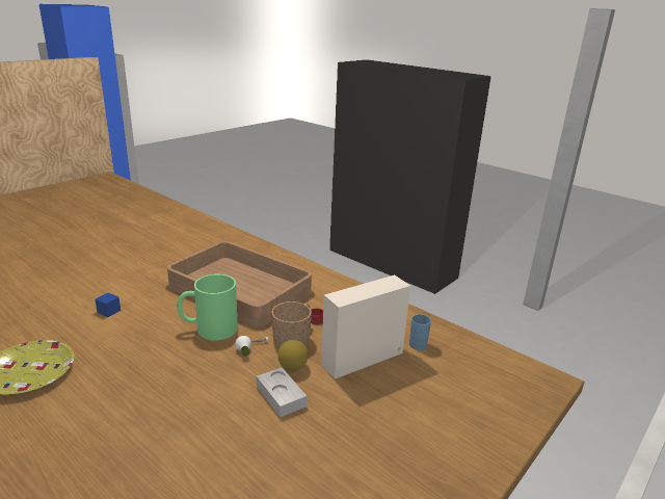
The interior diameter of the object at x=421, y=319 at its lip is 3.6 cm.
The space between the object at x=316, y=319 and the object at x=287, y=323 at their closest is 1.4 cm.
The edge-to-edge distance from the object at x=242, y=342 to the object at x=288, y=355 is 6.0 cm.
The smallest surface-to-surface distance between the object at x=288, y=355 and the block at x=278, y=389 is 0.6 cm.
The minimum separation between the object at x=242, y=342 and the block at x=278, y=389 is 7.9 cm.
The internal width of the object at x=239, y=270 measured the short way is 18.2 cm.
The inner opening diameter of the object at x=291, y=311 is 7.2 cm.
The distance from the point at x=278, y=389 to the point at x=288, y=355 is 6.9 cm.
